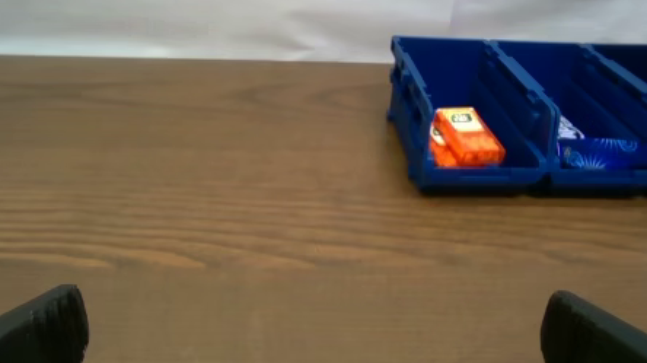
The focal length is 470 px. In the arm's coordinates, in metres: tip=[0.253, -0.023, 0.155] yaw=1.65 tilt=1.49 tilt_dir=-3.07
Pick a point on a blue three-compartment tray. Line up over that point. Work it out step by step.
Blue three-compartment tray: pixel (637, 92)
Where the gripper would land: below the image
Error right in the image ≈ 0.265 m
Error up in the image ≈ 0.310 m
Image right, in the arm's axes = (cos(yaw), sin(yaw)) = (cos(1.65), sin(1.65)) = (-0.079, 0.997)
Image up, in the arm's axes = (-sin(yaw), cos(yaw)) = (-0.997, -0.079)
Move = error right × image right + error up × image up = 0.265 × (-0.079, 0.997) + 0.310 × (-0.997, -0.079) = (-0.330, 0.240) m
Target = tip + move = (0.253, -0.023) + (-0.330, 0.240) = (-0.077, 0.217) m
Length of the move = √((-0.330)² + 0.240²) = 0.408 m
Lined up already (within 0.02 m)? 0.408 ≥ 0.02, so no
